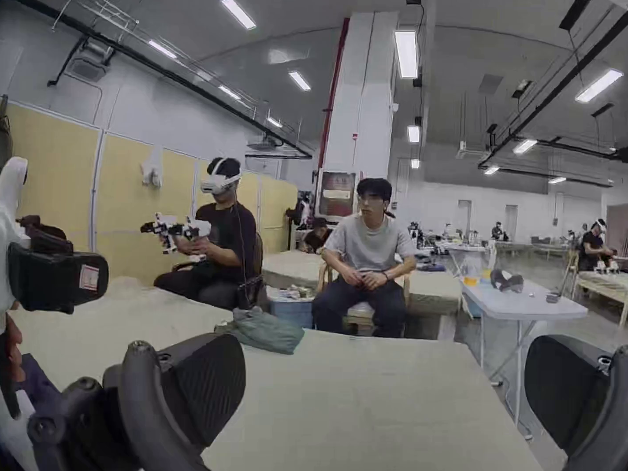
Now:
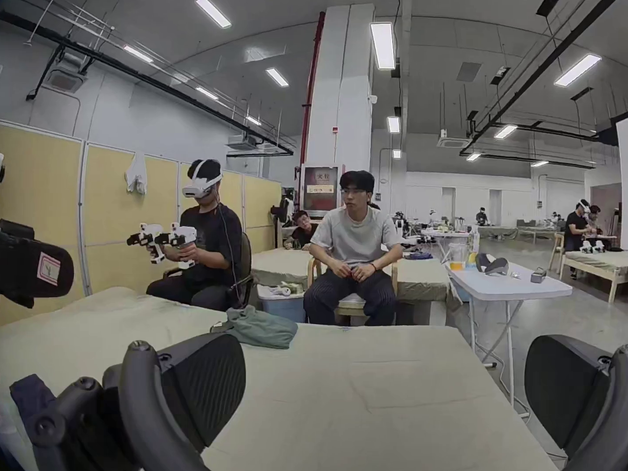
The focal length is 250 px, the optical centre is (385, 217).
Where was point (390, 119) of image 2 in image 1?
[410, 128]
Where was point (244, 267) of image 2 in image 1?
[255, 267]
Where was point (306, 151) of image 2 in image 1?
[325, 155]
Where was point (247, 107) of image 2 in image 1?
[269, 108]
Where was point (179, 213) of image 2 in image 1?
[194, 208]
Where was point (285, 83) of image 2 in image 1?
[307, 87]
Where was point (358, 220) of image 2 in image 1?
[373, 228]
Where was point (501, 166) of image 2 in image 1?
[519, 181]
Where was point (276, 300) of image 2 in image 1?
[284, 303]
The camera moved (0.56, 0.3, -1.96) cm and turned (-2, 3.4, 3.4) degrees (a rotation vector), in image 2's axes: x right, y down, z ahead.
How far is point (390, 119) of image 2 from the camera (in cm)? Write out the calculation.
Match in image 1: (410, 128)
Lens distortion: small
Corrected for the turn = (410, 128) rotated by (2, -3.4, -3.4) degrees = (390, 117)
Disparity in y = 117 − 119 = -2 px, too small to triangulate
Estimated depth ≈ 653.0 cm
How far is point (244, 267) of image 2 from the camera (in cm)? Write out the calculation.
Match in image 1: (255, 267)
Lens distortion: too large to triangulate
Estimated depth ≈ 144.7 cm
